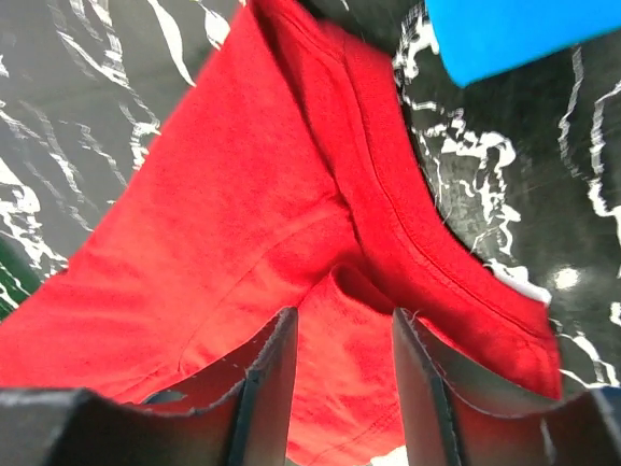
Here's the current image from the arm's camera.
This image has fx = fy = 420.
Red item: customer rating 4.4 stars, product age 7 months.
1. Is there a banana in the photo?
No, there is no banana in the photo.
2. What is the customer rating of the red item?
The red item's customer rating is 4.4 stars.
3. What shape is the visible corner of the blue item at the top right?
The visible corner is rounded.
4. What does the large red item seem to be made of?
It seems to be made of soft fabric.
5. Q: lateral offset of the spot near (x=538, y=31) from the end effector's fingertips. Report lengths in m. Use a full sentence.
Compared with the fingertips, the spot near (x=538, y=31) sits off to the side by 0.069 meters to the right.
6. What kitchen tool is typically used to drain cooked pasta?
A colander
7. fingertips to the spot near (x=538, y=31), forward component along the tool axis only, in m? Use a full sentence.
The along-axis distance from the fingertips to the spot near (x=538, y=31) works out to 0.075 meters.
